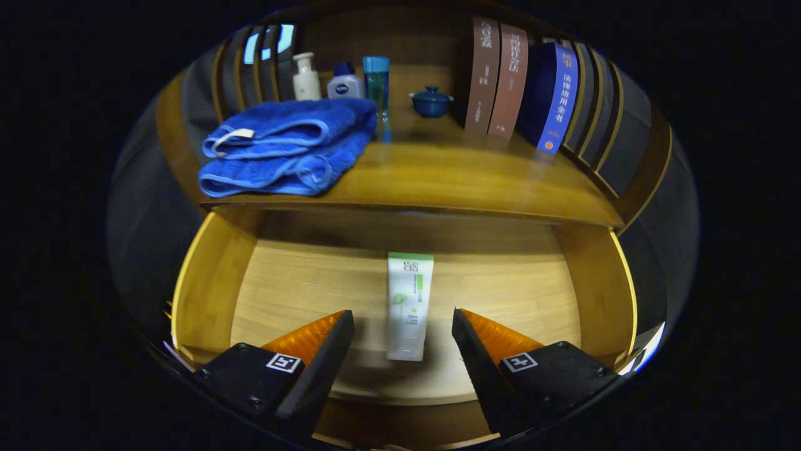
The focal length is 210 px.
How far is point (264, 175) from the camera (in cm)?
13.4
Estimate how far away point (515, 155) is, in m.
0.218
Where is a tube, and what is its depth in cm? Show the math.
Location: (408, 304)
Endpoints: (388, 305), (428, 308)
Size in the image = sqrt((428 - 388)^2 + (308 - 305)^2) = 40 px
Real size ≈ 4.3 cm
Depth = focal length * real size / size in the image = 210 * 4.3 / 40 = 22.6 cm
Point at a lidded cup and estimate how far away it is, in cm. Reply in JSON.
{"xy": [430, 101], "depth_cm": 25.4}
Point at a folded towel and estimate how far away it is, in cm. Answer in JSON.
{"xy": [288, 147], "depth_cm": 13.4}
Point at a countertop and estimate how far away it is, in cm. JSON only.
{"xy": [450, 181], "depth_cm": 16.8}
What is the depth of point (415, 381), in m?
0.156
